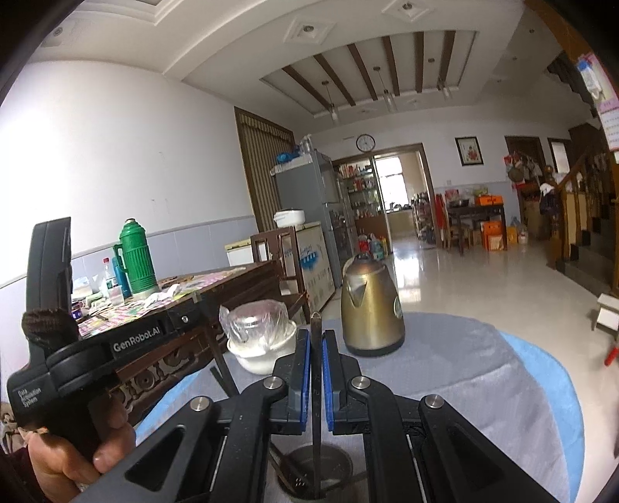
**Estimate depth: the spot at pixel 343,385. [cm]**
7.9 cm

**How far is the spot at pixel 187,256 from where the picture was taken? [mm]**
1705 mm

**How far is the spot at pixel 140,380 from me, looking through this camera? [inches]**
17.2 in

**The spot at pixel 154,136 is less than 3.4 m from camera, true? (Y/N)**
Y

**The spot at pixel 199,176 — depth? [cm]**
185.5 cm

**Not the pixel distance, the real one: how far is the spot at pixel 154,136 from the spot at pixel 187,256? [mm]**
1074 mm

